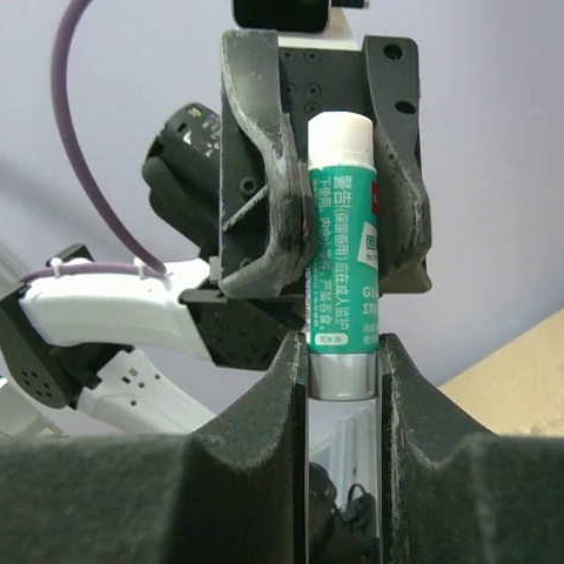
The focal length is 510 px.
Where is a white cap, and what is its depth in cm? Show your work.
Pixel: (340, 129)
Opposite edges: (308, 140), (373, 140)
Apparent span = 373 - 308 = 65 px
Real span: about 1.7 cm
Depth = focal length * real span / apparent span = 510 * 1.7 / 65 = 13.3 cm
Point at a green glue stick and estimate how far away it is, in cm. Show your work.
Pixel: (343, 270)
Opposite edges: (343, 112), (343, 400)
Apparent span = 400 - 112 = 288 px
Real span: about 7.2 cm
Depth = focal length * real span / apparent span = 510 * 7.2 / 288 = 12.8 cm
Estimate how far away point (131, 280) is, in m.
0.372
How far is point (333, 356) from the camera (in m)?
0.123
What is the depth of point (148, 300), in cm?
35.1
